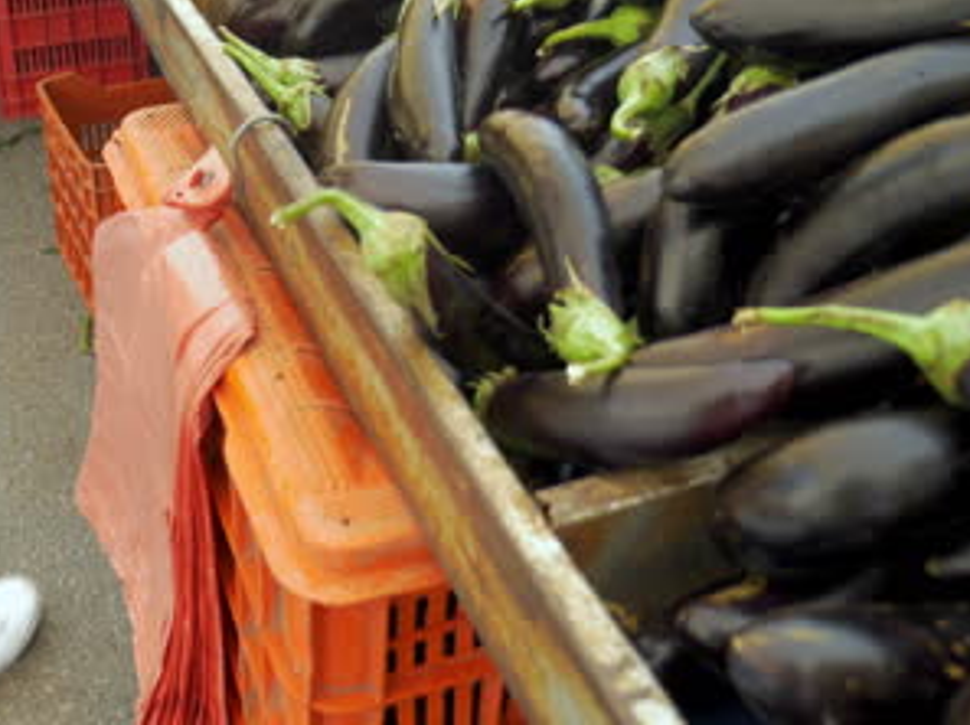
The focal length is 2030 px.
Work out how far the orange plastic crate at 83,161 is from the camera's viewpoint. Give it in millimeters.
2849 mm.
